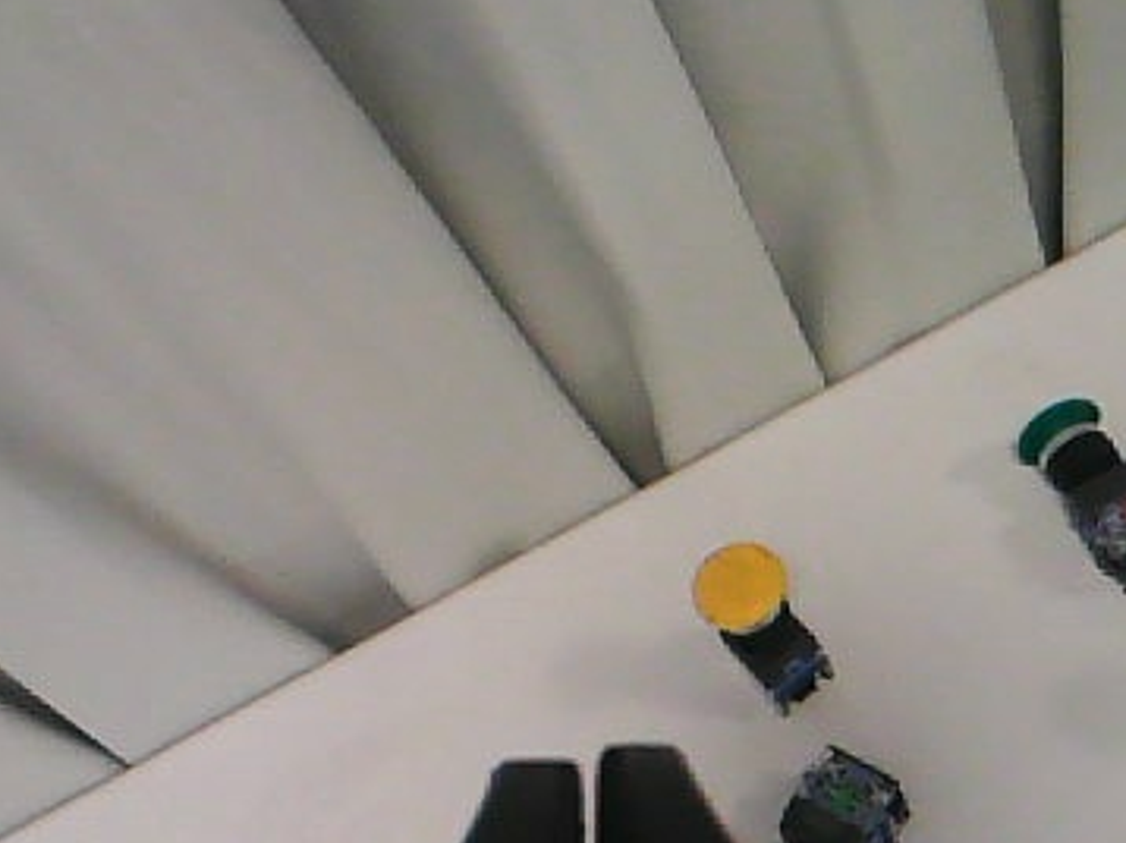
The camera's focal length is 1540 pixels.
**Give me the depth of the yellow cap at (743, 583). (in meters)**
That's 0.607 meters.

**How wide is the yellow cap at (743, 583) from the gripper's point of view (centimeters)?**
roughly 3.6 centimeters

